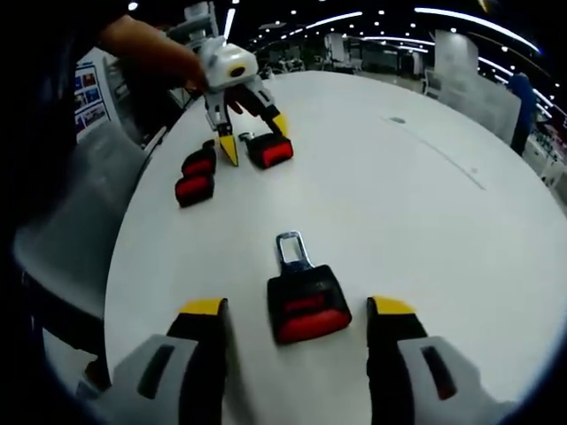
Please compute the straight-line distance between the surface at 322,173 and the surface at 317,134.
Around 0.12m.

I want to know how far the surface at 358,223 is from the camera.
Around 0.17m.

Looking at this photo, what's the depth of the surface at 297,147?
Around 0.28m.

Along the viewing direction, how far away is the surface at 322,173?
Around 0.23m.

